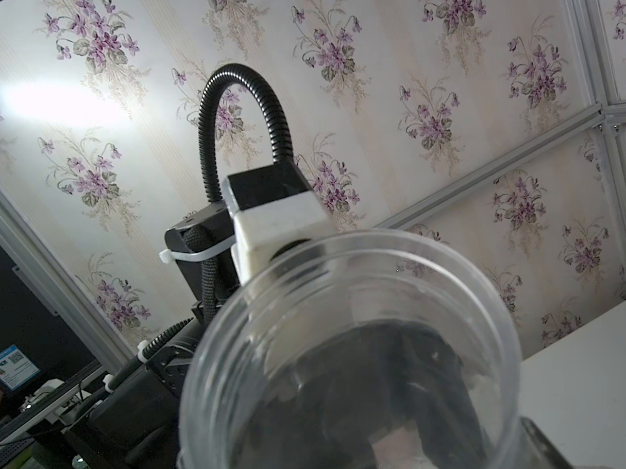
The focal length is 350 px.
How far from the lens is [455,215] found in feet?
2.157

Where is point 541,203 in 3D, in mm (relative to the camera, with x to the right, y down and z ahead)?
(474, -61, 643)

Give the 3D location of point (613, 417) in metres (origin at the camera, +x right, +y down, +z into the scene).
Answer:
(0.487, 0.279, 0.476)

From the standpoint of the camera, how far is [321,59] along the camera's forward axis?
597 millimetres

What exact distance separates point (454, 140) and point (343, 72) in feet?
0.758

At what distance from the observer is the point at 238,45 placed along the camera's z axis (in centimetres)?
59.6

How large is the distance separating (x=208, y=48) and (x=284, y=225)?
55.7 cm

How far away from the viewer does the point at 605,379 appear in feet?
1.750

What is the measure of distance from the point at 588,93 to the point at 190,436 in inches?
31.76

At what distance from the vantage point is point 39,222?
65.2 centimetres

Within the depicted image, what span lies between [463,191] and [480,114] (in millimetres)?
138

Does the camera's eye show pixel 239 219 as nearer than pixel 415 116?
Yes

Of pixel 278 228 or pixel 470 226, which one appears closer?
pixel 278 228

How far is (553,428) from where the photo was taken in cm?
52.2

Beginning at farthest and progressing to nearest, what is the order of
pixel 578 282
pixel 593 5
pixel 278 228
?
pixel 578 282 > pixel 593 5 > pixel 278 228

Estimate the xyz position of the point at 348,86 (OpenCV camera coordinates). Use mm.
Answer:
(66, -241, 605)

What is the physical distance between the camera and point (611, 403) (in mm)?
495

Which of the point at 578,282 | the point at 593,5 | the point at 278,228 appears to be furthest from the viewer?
the point at 578,282

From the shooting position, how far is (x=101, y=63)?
0.602m

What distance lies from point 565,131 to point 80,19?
2.691 ft

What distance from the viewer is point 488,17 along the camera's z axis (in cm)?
56.6

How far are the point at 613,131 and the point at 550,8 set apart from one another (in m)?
0.247

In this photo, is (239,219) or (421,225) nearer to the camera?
(239,219)
